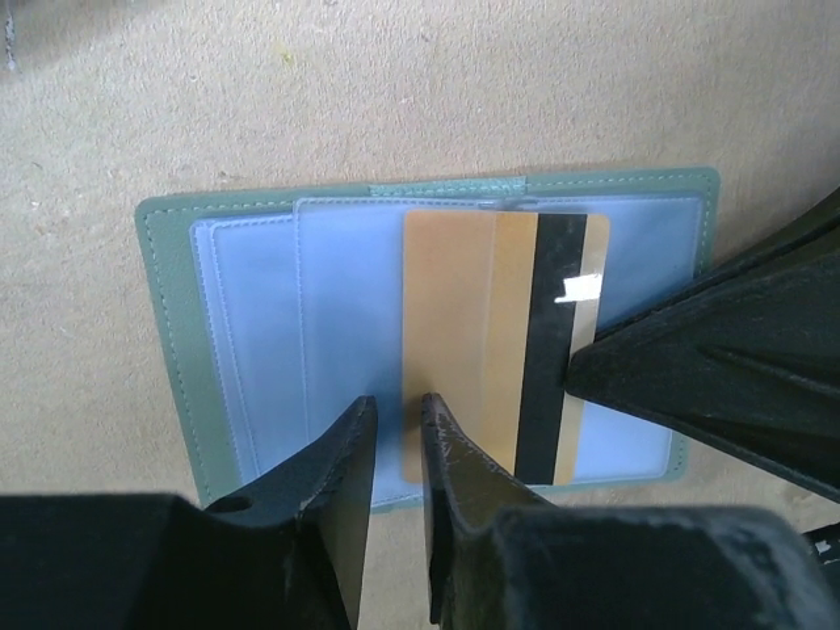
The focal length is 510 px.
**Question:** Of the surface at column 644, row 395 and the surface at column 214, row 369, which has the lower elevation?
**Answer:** The surface at column 214, row 369 is lower.

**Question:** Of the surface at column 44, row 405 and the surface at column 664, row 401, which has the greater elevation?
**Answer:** It's the surface at column 664, row 401.

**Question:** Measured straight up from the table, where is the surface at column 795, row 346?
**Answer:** Its height is 2.0 in.

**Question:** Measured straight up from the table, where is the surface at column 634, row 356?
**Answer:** It's 1.2 in up.

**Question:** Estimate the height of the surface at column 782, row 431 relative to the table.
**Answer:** Its height is 2.0 in.

